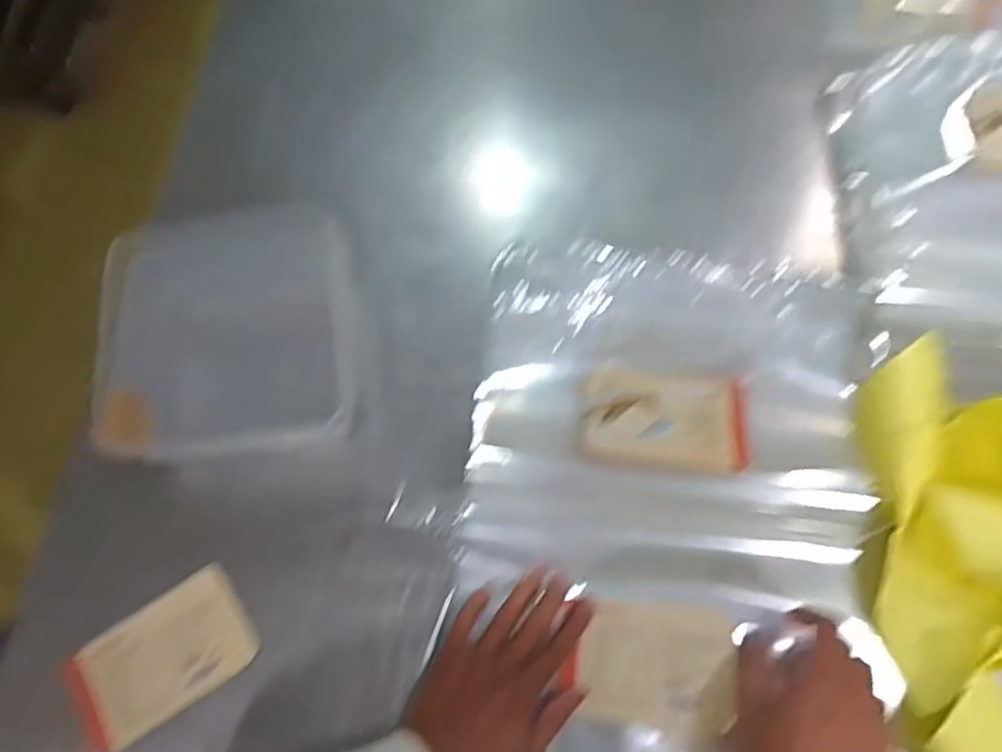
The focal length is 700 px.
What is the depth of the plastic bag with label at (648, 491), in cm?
59.7
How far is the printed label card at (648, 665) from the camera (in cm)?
52.7
